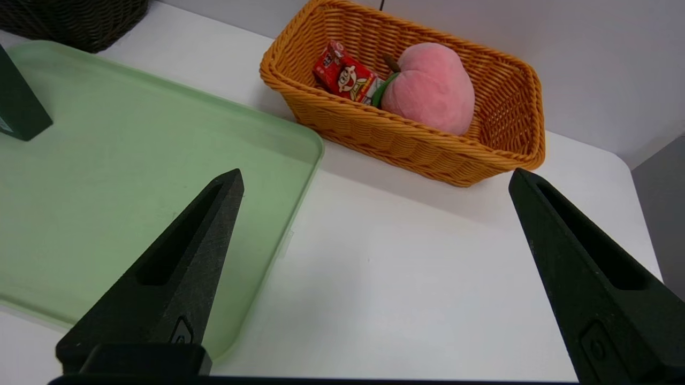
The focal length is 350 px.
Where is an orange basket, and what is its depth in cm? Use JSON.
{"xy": [500, 135], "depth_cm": 41.0}
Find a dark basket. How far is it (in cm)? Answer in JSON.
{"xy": [84, 24], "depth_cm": 39.2}
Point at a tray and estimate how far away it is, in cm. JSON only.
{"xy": [146, 137], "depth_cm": 36.6}
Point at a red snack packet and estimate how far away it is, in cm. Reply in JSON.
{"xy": [353, 82], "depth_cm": 39.8}
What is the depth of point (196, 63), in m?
0.45
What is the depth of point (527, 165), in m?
0.32
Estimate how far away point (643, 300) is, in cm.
6.8
